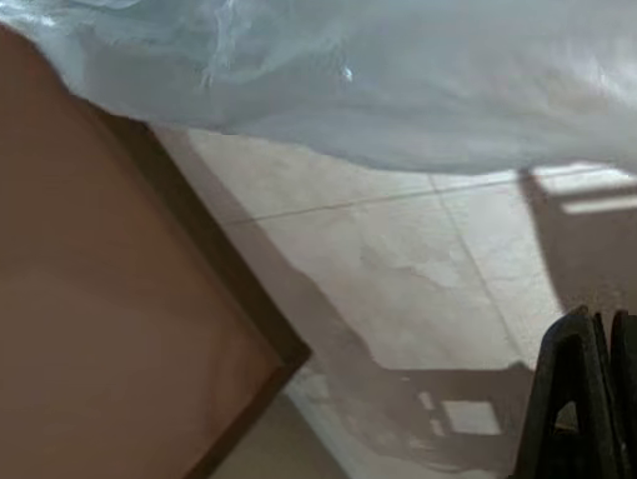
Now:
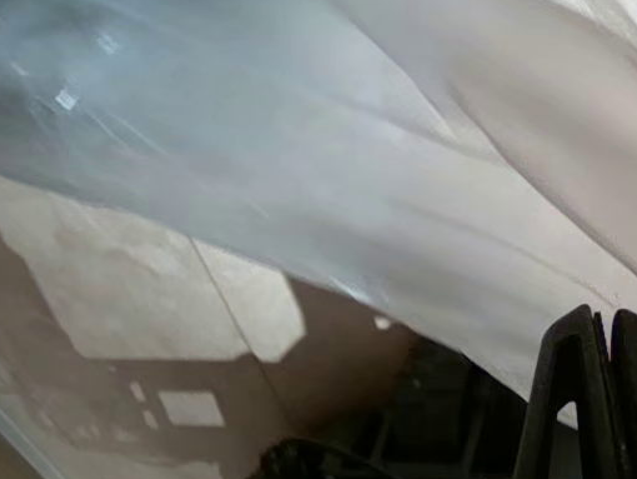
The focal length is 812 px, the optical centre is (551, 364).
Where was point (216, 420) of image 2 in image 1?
[493, 429]
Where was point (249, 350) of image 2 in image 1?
[519, 360]
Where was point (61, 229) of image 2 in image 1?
[366, 251]
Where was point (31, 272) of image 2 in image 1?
[343, 291]
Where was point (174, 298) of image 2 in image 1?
[455, 311]
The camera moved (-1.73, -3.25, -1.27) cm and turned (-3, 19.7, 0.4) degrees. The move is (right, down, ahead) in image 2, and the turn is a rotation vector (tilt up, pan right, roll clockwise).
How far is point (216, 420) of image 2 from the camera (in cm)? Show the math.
In image 1: (493, 429)
Lens distortion: small
With the camera's turn undone = (493, 429) rotated by (3, -19.7, -0.4) degrees = (194, 391)
Disparity in y = 391 - 420 = -29 px
Pixels from centre = 391 - 364 = 27 px
Depth = (focal length * move down - pixels from centre * move ahead) / disparity = (812 * (-3.25) - 27 * (-1.27)) / (-29) = (-2639 - (-34.29)) / (-29) = -2604.71 / (-29) = 89.8 cm
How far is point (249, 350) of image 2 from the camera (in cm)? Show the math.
In image 1: (519, 360)
Lens distortion: small
With the camera's turn undone = (519, 360) rotated by (3, -19.7, -0.4) degrees = (223, 316)
Disparity in y = 316 - 350 = -34 px
Pixels from centre = 316 - 364 = -48 px
Depth = (focal length * move down - pixels from centre * move ahead) / disparity = (812 * (-3.25) - (-48) * (-1.27)) / (-34) = (-2639 - 60.96) / (-34) = -2699.96 / (-34) = 79.4 cm
